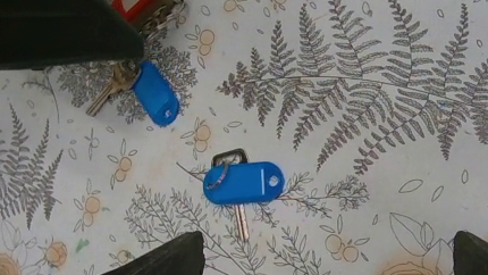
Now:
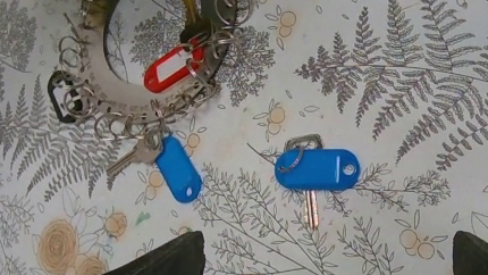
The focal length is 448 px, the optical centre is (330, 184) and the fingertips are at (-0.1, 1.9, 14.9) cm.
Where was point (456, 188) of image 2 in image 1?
[374, 190]
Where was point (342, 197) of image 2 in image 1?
[269, 208]
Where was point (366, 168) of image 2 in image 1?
[289, 178]
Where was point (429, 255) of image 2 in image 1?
[354, 257]
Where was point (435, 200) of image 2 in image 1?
[355, 204]
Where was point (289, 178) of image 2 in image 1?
[218, 194]
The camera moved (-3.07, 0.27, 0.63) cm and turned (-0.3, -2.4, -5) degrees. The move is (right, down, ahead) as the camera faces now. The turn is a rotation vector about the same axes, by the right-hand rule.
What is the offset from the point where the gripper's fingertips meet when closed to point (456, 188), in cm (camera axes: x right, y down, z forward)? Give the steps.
Match in image 1: (374, 190)
Lens distortion: small
Without the rotation = (374, 190) rotated by (0.3, 2.4, 5) degrees = (392, 192)
Shift in x = 392 − 456 = -64 px
Pixels from centre = 392 − 330 = 62 px
Depth = (focal length × move right − pixels from centre × move ahead) ÷ shift = (448 × (-3.07) − 62 × 0.63) ÷ (-64) = (-1375.36 − 39.06) ÷ (-64) = -1414.42 ÷ (-64) = 22.1 cm
Right of the camera = (x − centre x) × depth ÷ focal length = (456 − 330) × 22.1 ÷ 448 = 6.2 cm
Down from the camera = (y − centre y) × depth ÷ focal length = (188 − 184) × 22.1 ÷ 448 = 0.2 cm
From the fingertips = (right, down, depth) − fingertips = (6.2, 0.2, 22.1) − (-0.1, 1.9, 14.9) = (6.3, -1.7, 7.2) cm
Would closing now pinch that exact spot? no
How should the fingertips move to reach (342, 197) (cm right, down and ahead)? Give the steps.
Match in image 1: (269, 208)
Lens distortion: small
Without the rotation = (269, 208) rotated by (0.3, 2.4, 5) degrees = (286, 201)
Shift in x = 286 − 342 = -56 px
Pixels from centre = 286 − 330 = -44 px
Depth = (focal length × move right − pixels from centre × move ahead) ÷ shift = (448 × (-3.07) − (-44) × 0.63) ÷ (-56) = (-1375.36 − (-27.72)) ÷ (-56) = -1347.64 ÷ (-56) = 24.1 cm
Right of the camera = (x − centre x) × depth ÷ focal length = (342 − 330) × 24.1 ÷ 448 = 0.6 cm
Down from the camera = (y − centre y) × depth ÷ focal length = (197 − 184) × 24.1 ÷ 448 = 0.7 cm
From the fingertips = (right, down, depth) − fingertips = (0.6, 0.7, 24.1) − (-0.1, 1.9, 14.9) = (0.7, -1.2, 9.2) cm
Would closing now pinch that exact spot? no
